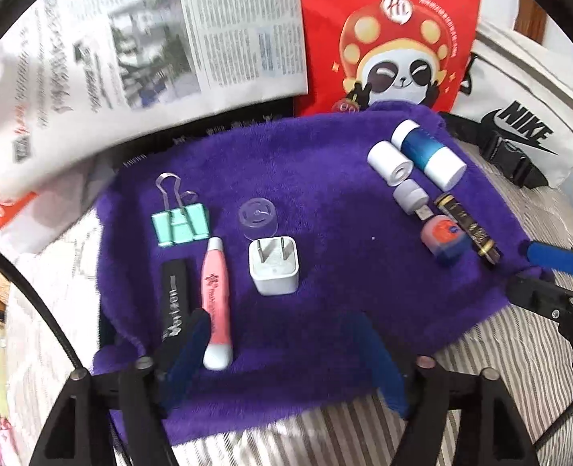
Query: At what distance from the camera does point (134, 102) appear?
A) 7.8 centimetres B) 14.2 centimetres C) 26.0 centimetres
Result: B) 14.2 centimetres
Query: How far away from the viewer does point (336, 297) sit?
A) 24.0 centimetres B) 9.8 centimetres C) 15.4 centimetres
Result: C) 15.4 centimetres
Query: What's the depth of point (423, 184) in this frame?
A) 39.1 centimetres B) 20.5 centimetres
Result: B) 20.5 centimetres
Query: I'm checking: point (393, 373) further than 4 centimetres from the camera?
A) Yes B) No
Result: A) Yes
